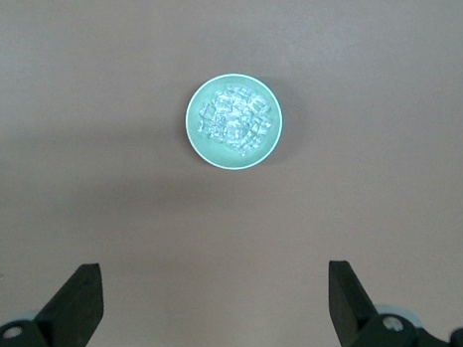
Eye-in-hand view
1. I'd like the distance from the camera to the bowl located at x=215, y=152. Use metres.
approximately 0.567m
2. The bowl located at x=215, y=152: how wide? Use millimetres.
approximately 137mm
